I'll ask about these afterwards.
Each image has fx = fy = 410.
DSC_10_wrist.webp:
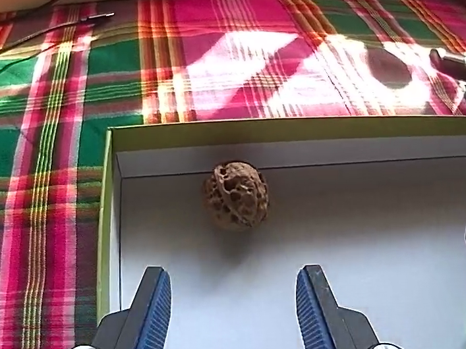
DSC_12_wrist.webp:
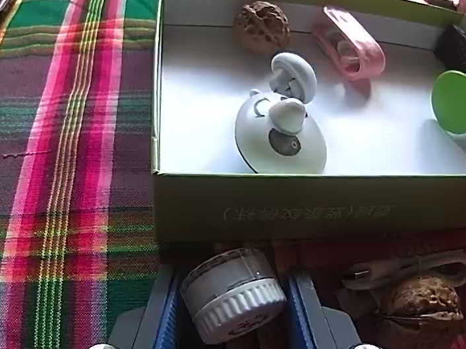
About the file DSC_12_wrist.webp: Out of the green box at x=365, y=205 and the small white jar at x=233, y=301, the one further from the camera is the green box.
